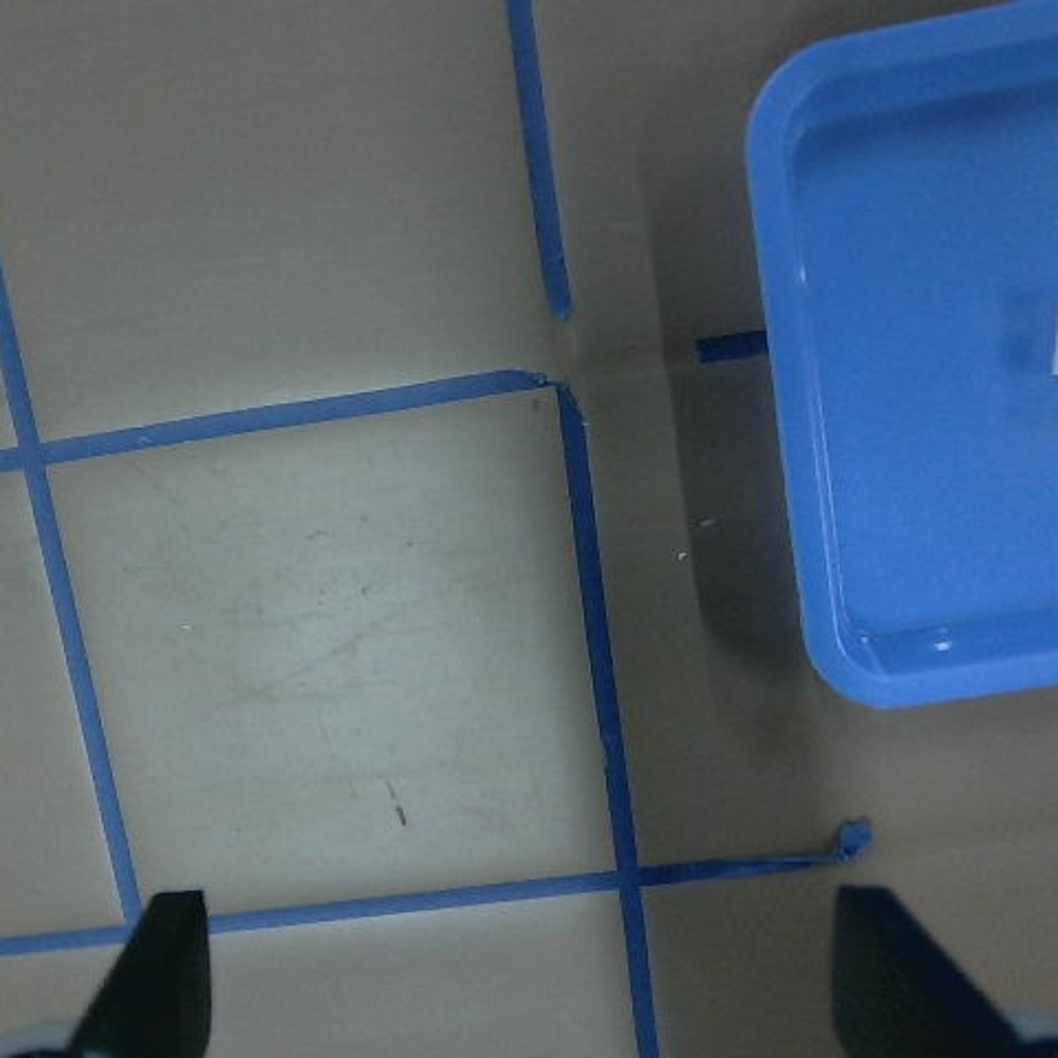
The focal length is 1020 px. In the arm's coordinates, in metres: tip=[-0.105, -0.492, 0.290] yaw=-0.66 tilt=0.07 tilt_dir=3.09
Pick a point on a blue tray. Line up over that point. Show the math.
Blue tray: pixel (948, 166)
Going straight down, the gripper lands at: (515, 560)
Offset right in the picture ~ 0.177 m
Offset up in the picture ~ 0.160 m
Picture right, in the arm's axes = (cos(yaw), sin(yaw)) = (cos(-0.66), sin(-0.66)) = (0.790, -0.613)
Picture up, in the arm's axes = (-sin(yaw), cos(yaw)) = (0.613, 0.790)
Move = offset right * picture right + offset up * picture up = 0.177 * (0.790, -0.613) + 0.160 * (0.613, 0.790) = (0.238, 0.018) m
Goal = tip + move = (-0.105, -0.492) + (0.238, 0.018) = (0.133, -0.474) m
Length of the move = sqrt(0.238**2 + 0.018**2) = 0.239 m
Lined up before the move (within 0.02 m)? 0.239 >= 0.02, so no
